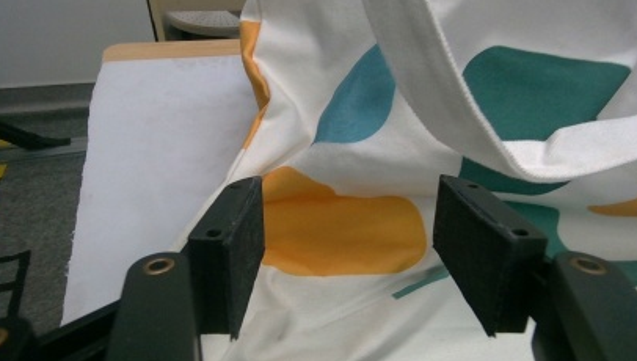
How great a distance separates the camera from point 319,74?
9.00 inches

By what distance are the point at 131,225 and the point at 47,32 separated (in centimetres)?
133.3

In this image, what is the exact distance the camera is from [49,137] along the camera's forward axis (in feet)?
3.772

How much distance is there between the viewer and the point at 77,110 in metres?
1.263

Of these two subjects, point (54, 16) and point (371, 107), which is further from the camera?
point (54, 16)

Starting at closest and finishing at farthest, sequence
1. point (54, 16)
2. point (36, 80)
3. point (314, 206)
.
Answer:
1. point (314, 206)
2. point (54, 16)
3. point (36, 80)

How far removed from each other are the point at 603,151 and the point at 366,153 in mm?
100

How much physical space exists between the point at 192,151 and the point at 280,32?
11.4 cm

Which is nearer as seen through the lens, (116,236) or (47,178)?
(116,236)

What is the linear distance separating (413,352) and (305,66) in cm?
18.3

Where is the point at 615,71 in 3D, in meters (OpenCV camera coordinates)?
(0.148, -0.054, 0.170)

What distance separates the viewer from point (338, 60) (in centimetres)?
22.5

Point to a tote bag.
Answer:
(422, 127)

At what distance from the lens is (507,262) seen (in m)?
0.070

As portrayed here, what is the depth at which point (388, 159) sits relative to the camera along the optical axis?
16.6cm

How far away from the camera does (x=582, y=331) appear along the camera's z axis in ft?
0.172

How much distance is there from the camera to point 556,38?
17.1 centimetres

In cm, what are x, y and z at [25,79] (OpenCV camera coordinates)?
(-104.7, -36.2, 120.3)
